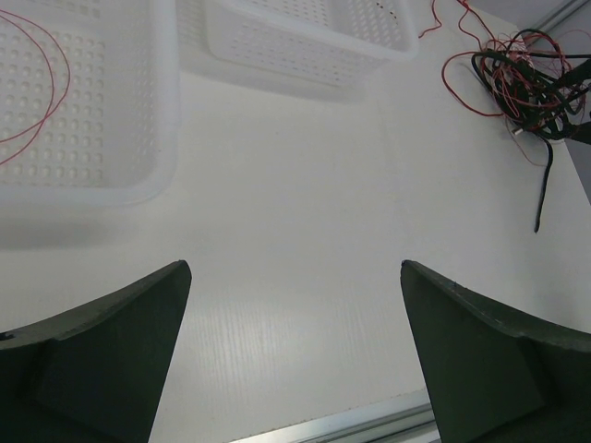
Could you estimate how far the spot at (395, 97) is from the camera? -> 54.5 centimeters
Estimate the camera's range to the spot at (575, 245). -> 63.6 centimeters
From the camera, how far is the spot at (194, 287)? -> 32.5 centimeters
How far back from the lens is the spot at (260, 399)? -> 32.0 centimeters
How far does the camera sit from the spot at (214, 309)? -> 32.7 centimeters
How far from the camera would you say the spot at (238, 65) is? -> 42.3 centimeters
